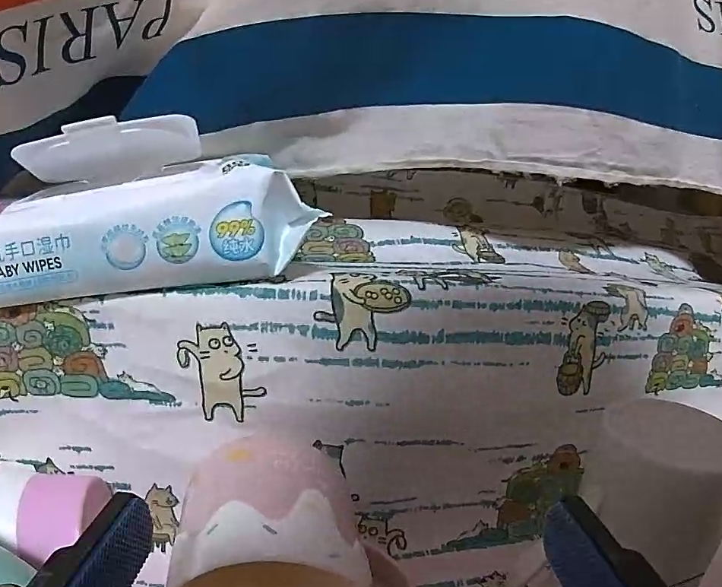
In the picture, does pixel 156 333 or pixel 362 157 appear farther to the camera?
pixel 362 157

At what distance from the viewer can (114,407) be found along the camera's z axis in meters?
0.206

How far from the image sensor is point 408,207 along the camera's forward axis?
1.219ft

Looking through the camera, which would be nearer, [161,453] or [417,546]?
[161,453]

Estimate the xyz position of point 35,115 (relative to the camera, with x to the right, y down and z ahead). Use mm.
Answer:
(-183, -111, 208)

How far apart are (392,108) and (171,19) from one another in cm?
15.6

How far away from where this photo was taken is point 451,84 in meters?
0.272

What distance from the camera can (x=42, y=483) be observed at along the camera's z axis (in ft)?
0.565

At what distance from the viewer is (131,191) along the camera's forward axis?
0.609 ft

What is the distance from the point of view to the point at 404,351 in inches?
8.89

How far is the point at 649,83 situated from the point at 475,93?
0.133m

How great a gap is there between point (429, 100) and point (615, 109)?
126 millimetres

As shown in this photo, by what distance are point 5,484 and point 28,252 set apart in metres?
0.112

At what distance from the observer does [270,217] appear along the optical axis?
20.2cm

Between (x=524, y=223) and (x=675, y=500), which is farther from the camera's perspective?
(x=524, y=223)

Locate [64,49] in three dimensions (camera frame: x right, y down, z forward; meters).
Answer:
(-0.159, -0.144, 0.196)

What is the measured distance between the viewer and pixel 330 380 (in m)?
0.221

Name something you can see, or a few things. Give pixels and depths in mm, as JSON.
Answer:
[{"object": "white-and-pink cup", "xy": [5, 493], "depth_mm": 158}, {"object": "baby wipes pack", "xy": [112, 242], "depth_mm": 179}, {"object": "pink mug", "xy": [275, 558], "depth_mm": 128}]
